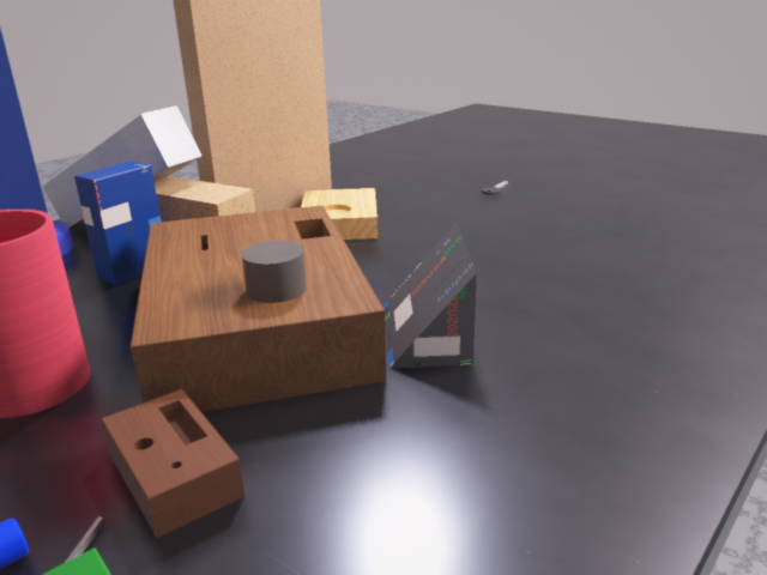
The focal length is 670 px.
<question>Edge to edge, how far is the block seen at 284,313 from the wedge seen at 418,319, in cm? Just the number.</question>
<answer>0.5</answer>
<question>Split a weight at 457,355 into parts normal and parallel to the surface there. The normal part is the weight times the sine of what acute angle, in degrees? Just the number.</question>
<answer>0</answer>
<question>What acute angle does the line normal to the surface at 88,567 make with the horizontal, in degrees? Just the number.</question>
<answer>90</answer>
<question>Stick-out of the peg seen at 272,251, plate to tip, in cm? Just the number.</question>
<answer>2.6</answer>
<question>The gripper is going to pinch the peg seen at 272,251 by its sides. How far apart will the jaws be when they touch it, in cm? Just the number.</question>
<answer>3.8</answer>
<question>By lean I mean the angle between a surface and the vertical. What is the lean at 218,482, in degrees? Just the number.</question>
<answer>0</answer>
